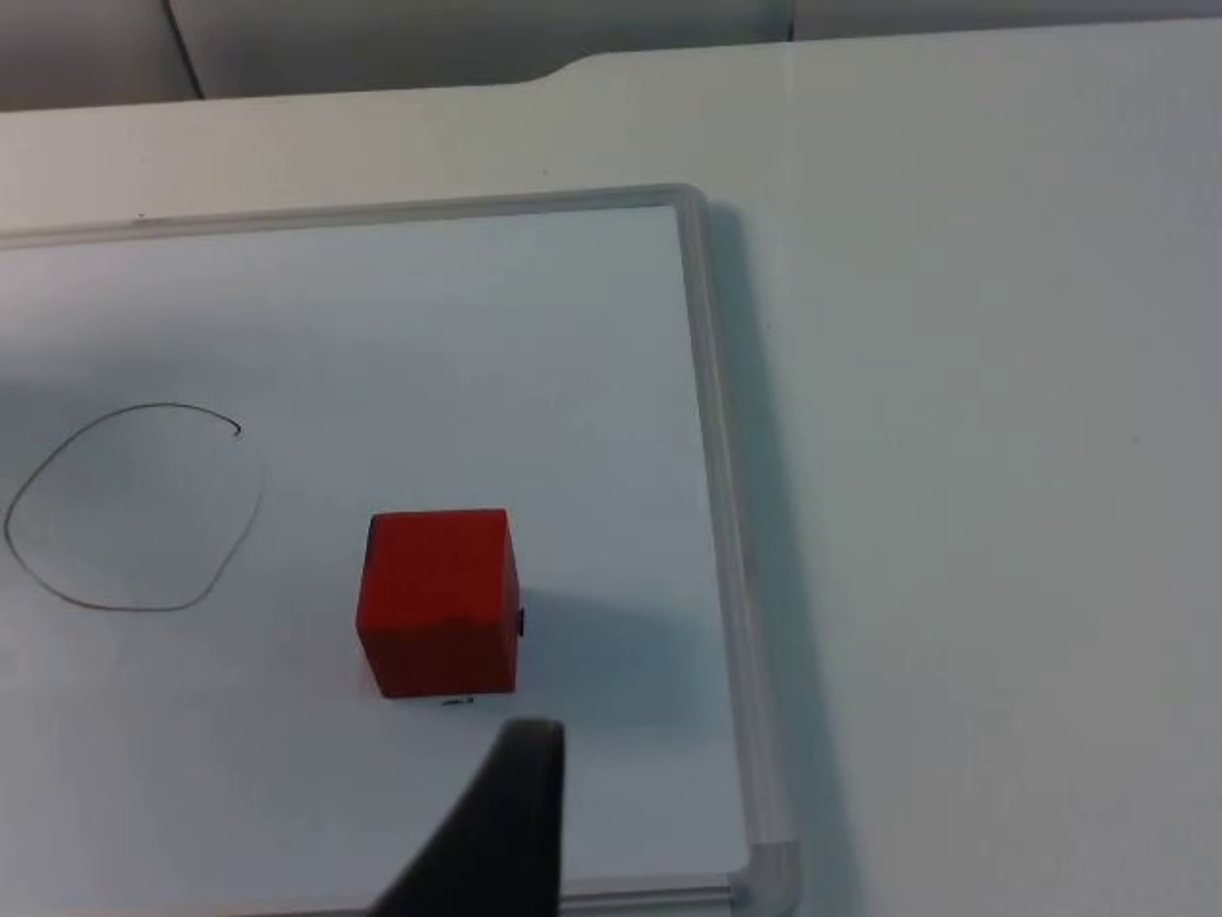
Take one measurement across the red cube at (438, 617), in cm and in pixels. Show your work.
Actual size: about 6.7 cm
Edge pixels: (435, 513), (441, 696)
Apparent size = sqrt((441 - 435)^2 + (696 - 513)^2) = 183 px
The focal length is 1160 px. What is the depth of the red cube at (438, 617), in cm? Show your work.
Depth = focal length * actual size / apparent size = 1160 * 6.7 / 183 = 42.5 cm
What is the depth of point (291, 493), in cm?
49.8
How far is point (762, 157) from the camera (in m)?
0.65
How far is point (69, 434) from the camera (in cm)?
53.0
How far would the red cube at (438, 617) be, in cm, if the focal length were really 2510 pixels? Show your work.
Depth = focal length * actual size / apparent size = 2510 * 6.7 / 183 = 91.9 cm
